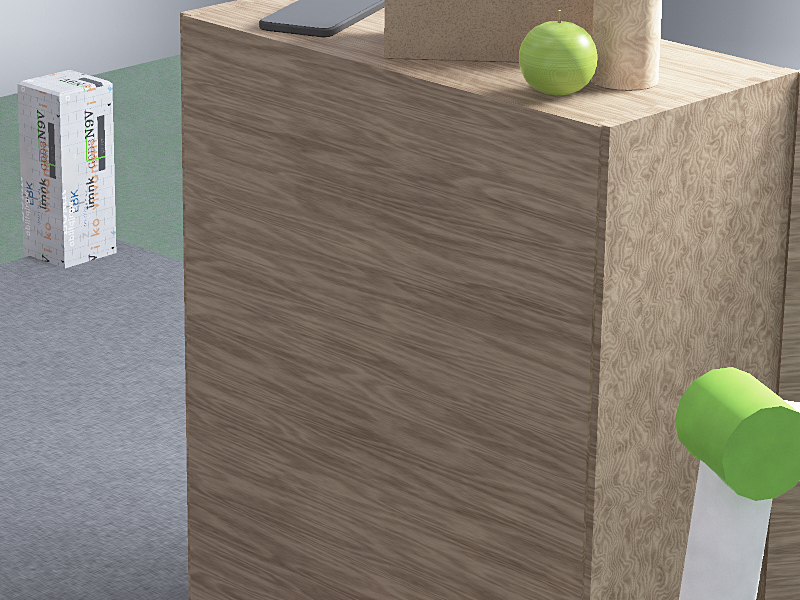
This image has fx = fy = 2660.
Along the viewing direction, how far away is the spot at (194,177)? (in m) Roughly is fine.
Approx. 2.4 meters
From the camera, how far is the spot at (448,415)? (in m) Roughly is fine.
Approx. 2.3 meters
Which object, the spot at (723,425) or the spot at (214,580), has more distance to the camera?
The spot at (214,580)
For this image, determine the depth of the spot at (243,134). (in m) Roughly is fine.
Approx. 2.4 meters
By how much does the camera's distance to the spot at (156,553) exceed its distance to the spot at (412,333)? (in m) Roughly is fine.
Approx. 0.6 meters
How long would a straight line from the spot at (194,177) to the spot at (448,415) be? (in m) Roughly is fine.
Approx. 0.4 meters
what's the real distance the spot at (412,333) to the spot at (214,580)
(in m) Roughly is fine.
Approx. 0.4 meters
